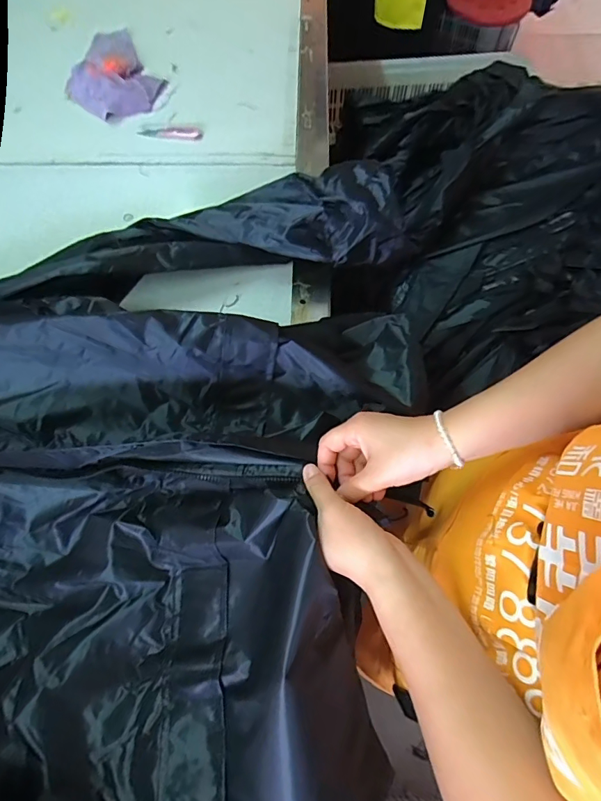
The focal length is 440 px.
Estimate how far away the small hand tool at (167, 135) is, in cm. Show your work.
Edges: (138, 134), (203, 134)
Actual size parallel to the image plane ≈ 10.3 cm
Size in pixels = 203 − 138 = 65 px
Depth = focal length × actual size / size in pixels = 440 × 10.3 / 65 = 69.7 cm
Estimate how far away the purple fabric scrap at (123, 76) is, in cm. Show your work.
Edges: (85, 55), (157, 104)
Actual size parallel to the image plane ≈ 14.7 cm
Size in pixels = √((157 − 85)² + (104 − 55)²) = 87 px
Depth = focal length × actual size / size in pixels = 440 × 14.7 / 87 = 74.3 cm
